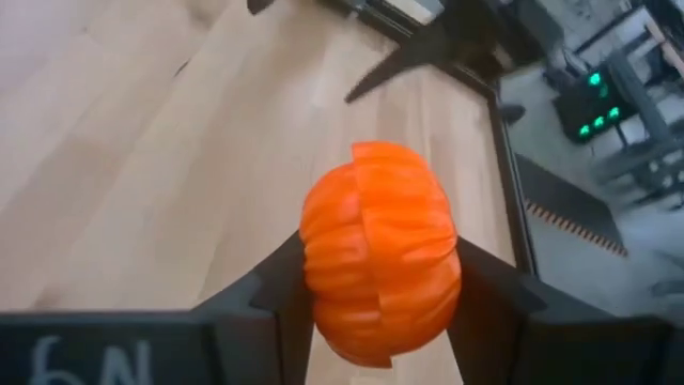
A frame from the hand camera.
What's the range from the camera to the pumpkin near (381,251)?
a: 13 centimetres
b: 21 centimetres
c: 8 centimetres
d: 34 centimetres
c
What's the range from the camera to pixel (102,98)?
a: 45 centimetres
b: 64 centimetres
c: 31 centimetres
c
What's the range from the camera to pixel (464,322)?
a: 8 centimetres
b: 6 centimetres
a
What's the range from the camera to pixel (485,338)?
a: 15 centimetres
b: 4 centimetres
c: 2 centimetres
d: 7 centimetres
d
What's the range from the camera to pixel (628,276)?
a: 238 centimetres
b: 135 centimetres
a
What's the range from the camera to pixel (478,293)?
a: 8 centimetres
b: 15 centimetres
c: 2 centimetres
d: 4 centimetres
a
